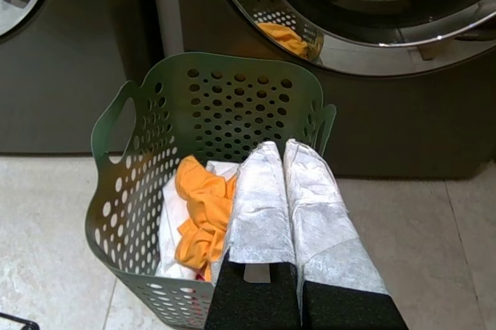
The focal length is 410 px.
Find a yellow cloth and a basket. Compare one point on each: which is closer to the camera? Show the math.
Yellow cloth: pixel (202, 187), depth ≈ 69.4 cm
Basket: pixel (264, 6), depth ≈ 58.3 cm
Comparison: 58.3 < 69.4
Closer to the camera: basket
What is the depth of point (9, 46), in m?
0.676
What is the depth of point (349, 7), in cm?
60.9
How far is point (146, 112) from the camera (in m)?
0.633
